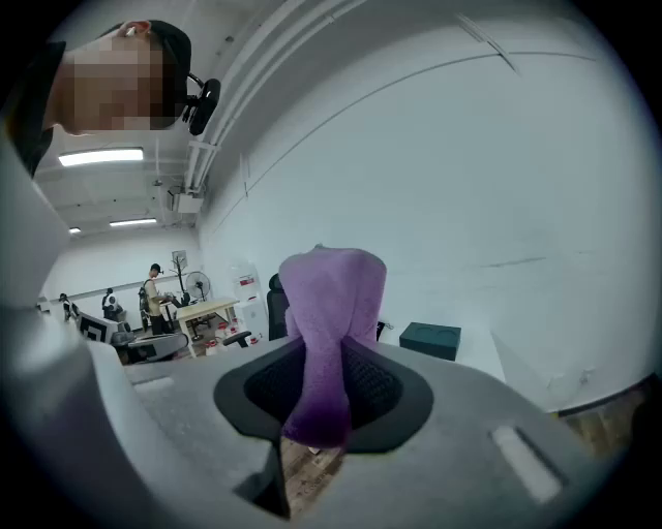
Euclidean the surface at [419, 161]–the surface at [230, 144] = 295 centimeters
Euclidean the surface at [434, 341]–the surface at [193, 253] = 612 centimeters
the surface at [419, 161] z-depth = 62 centimeters
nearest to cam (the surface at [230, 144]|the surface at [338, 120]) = the surface at [338, 120]
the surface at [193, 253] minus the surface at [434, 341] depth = 372 centimeters
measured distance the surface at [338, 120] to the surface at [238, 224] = 189 centimeters
